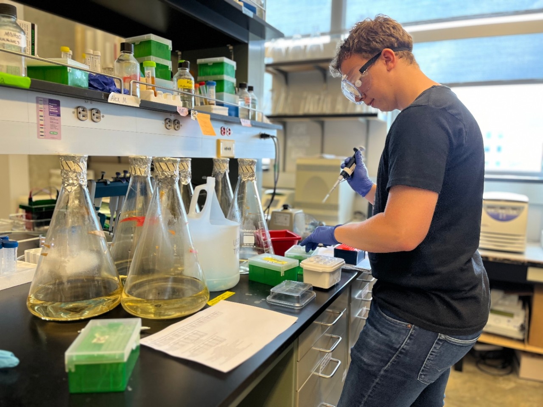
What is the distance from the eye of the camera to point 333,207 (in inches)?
110

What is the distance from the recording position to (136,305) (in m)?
0.89

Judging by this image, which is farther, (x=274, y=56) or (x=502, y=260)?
(x=274, y=56)

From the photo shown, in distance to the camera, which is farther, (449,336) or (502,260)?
(502,260)

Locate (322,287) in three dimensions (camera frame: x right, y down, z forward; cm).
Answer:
(15, 25, 112)

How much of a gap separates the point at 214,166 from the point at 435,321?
0.85 m

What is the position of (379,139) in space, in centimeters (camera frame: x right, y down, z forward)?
(92, -54, 322)

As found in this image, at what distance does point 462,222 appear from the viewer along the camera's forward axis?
920 mm

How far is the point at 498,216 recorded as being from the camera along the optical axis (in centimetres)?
237

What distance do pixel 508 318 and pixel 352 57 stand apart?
7.08ft

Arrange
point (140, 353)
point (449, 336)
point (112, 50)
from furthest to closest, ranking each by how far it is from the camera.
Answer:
point (112, 50), point (449, 336), point (140, 353)

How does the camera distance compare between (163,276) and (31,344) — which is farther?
(163,276)

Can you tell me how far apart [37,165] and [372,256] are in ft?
11.9

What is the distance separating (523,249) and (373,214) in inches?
72.4

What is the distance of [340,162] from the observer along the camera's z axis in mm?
2762

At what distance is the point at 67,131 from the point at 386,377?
40.4 inches

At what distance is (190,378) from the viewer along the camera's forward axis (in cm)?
66

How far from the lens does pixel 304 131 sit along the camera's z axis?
3488mm

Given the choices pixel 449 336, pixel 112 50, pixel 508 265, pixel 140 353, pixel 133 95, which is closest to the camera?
pixel 140 353

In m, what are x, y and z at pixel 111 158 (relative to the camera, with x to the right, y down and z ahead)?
(-1.60, -0.45, 3.79)

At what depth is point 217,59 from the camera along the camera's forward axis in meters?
1.58

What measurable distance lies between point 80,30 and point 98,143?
11.1 ft

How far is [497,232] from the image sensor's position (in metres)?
2.37
